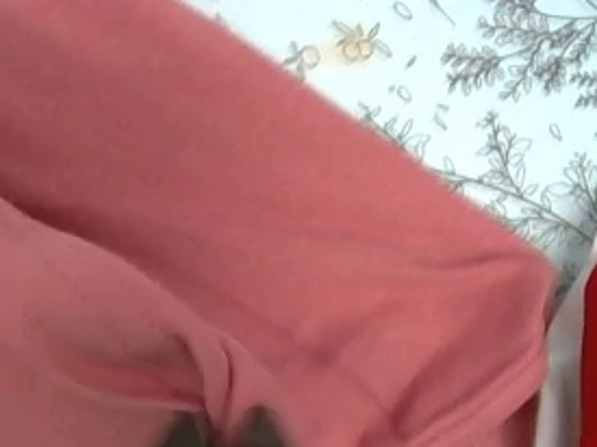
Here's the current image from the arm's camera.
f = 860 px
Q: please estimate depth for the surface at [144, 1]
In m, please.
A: 0.238 meters
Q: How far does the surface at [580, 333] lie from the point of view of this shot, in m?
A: 0.262 meters
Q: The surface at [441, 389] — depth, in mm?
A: 254 millimeters
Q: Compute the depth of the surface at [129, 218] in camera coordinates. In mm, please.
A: 244 millimeters
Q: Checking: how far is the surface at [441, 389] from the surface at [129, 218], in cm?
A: 10.5 centimeters
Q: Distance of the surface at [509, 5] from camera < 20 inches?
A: Yes
